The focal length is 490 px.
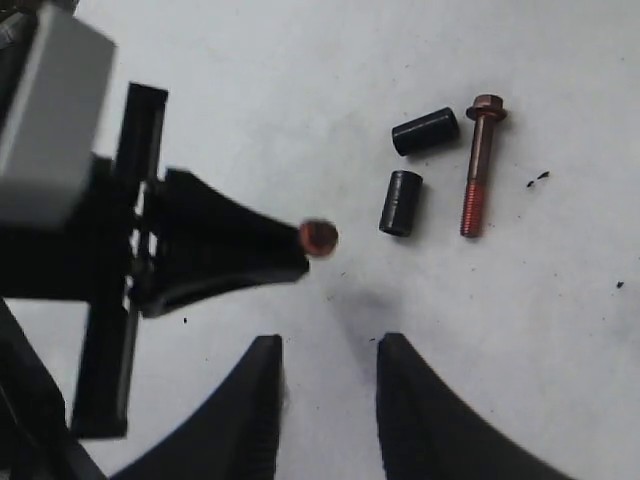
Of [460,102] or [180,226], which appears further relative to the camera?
[460,102]

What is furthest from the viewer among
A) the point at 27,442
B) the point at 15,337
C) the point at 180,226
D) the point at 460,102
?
the point at 15,337

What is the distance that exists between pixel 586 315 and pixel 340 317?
12.4 cm

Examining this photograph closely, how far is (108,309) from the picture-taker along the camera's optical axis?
0.164m

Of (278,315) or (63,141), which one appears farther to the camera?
(278,315)

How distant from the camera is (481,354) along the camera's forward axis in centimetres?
23.2

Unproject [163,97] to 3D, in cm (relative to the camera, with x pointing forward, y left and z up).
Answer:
(18.9, 6.2, 4.7)

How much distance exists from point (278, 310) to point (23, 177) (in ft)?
0.647

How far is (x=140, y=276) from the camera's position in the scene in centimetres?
16.9

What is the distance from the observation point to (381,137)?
0.971ft

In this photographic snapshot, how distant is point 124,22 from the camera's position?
0.507m

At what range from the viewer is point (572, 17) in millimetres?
251

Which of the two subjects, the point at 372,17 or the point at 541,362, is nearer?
the point at 541,362

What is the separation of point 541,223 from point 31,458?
41.5cm

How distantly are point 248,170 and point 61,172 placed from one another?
0.223 metres

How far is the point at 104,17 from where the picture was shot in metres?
0.533

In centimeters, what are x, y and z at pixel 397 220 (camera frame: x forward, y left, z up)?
(25.4, -3.7, 0.0)

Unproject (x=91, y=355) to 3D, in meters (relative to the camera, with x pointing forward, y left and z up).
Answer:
(0.158, 0.075, -0.043)

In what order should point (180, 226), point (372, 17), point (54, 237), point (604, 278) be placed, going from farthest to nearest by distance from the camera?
point (372, 17)
point (604, 278)
point (180, 226)
point (54, 237)

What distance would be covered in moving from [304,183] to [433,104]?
0.309 ft

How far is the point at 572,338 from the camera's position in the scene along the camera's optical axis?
21.4 cm

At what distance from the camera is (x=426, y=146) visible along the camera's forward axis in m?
0.267

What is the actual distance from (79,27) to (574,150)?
0.210 m
